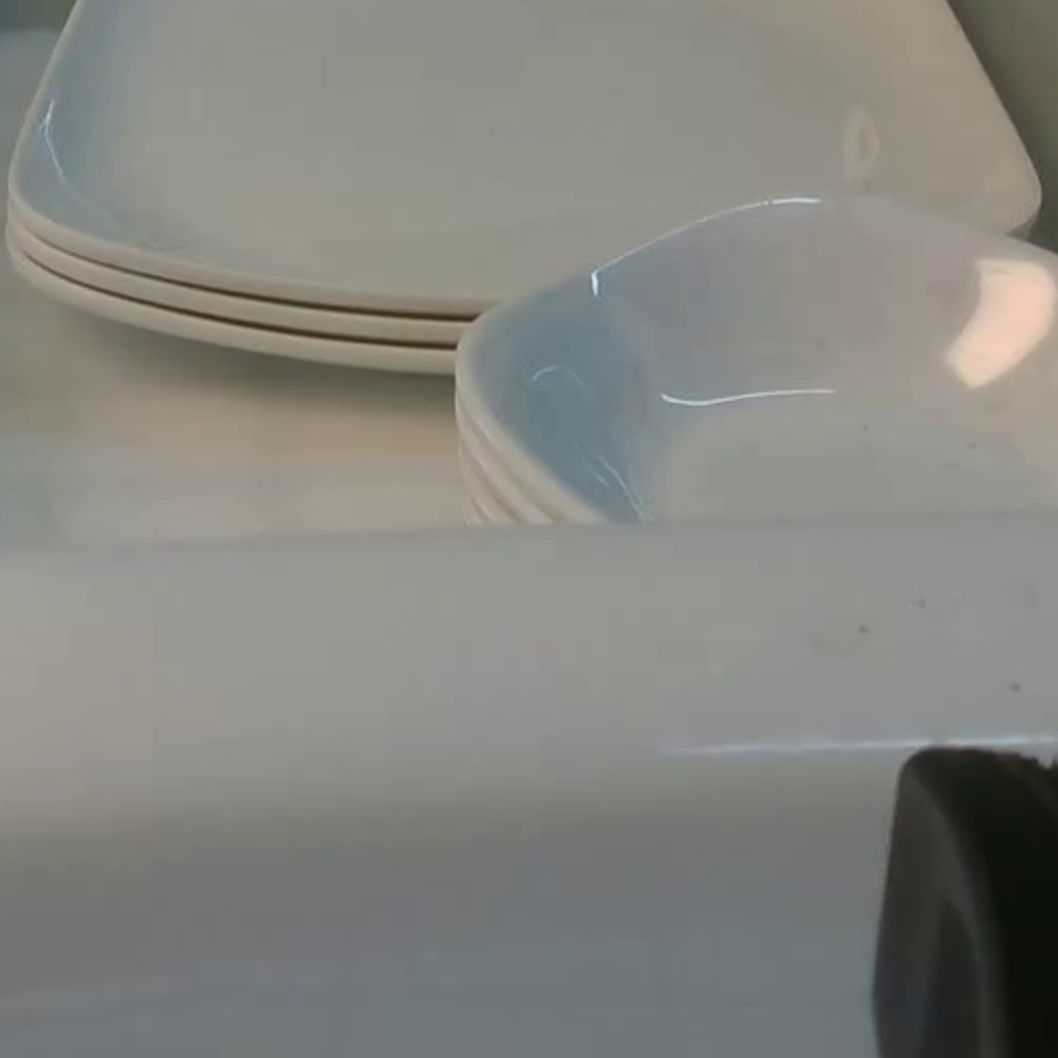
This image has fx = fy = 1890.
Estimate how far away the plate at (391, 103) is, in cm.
46.0
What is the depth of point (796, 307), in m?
0.360
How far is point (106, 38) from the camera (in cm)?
50.1
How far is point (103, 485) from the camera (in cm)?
39.2
